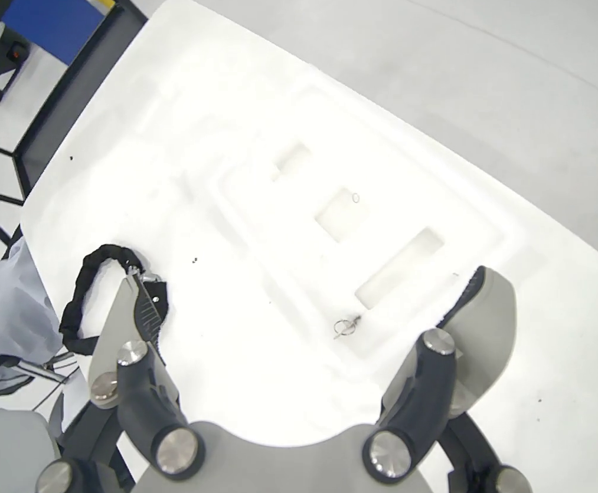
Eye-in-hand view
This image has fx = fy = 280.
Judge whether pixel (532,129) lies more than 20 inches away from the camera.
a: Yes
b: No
a
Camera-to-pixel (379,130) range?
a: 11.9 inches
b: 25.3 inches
a
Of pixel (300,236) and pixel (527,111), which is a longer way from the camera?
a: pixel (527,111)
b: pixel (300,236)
a
